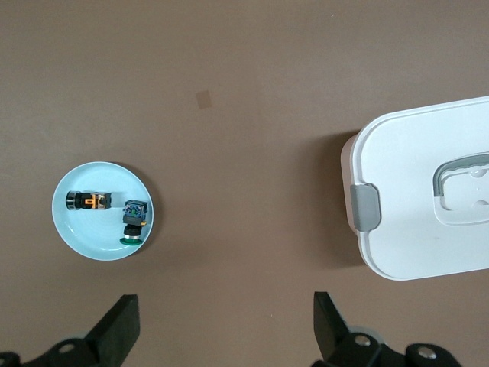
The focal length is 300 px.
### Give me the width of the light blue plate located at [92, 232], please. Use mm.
roughly 182 mm

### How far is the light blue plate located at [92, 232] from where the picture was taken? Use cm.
roughly 56.2 cm

